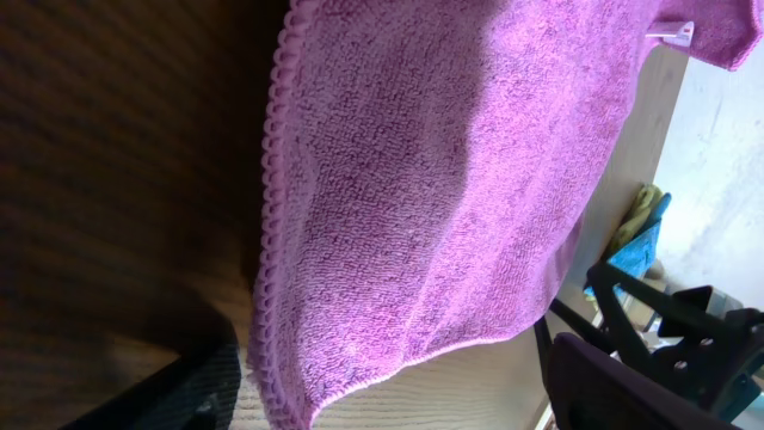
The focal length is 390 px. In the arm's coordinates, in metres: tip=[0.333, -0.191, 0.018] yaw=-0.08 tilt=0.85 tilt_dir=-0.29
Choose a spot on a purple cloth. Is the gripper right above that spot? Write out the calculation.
Purple cloth: pixel (449, 106)
Going straight down, the gripper lands at: (320, 305)
Error right in the image ≈ 0.058 m
Error up in the image ≈ 0.041 m
Image right, in the arm's axes = (cos(yaw), sin(yaw)) = (cos(-0.08), sin(-0.08)) = (0.997, -0.080)
Image up, in the arm's axes = (-sin(yaw), cos(yaw)) = (0.080, 0.997)
Move = error right × image right + error up × image up = 0.058 × (0.997, -0.080) + 0.041 × (0.080, 0.997) = (0.061, 0.036) m
Target = tip + move = (0.333, -0.191) + (0.061, 0.036) = (0.394, -0.155) m
Length of the move = √(0.061² + 0.036²) = 0.071 m
Lined up (within 0.02 m)? 0.071 ≥ 0.02, so no
